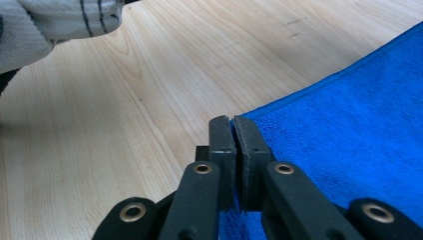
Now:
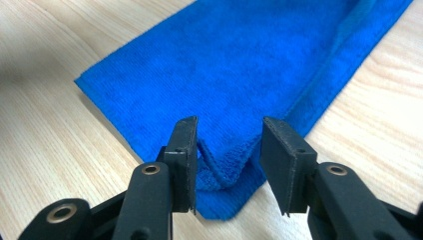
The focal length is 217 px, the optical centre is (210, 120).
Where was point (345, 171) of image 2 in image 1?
on the gripper
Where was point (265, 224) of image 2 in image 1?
out of view
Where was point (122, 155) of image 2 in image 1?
out of view
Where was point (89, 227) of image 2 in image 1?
on the gripper
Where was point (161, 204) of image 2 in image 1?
on the gripper
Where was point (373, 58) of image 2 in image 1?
out of view
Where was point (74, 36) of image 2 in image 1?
[170, 156]
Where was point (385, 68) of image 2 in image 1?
out of view
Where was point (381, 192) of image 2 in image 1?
out of view
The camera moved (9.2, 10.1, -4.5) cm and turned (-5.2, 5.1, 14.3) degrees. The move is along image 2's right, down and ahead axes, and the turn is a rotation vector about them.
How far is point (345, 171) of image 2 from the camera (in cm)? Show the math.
In image 1: it moves with the camera, so can't triangulate
Depth by eye ≈ 6.5 cm
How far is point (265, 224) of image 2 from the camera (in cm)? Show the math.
In image 1: out of view, so can't triangulate
Depth by eye ≈ 11.7 cm
